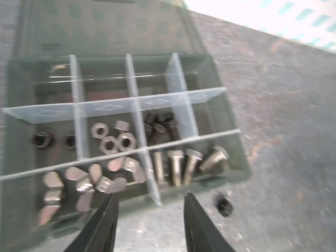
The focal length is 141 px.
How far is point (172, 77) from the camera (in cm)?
23.8
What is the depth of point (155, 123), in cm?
22.1
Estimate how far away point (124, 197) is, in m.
0.198
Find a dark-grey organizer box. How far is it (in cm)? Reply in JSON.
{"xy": [17, 152], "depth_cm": 16.2}
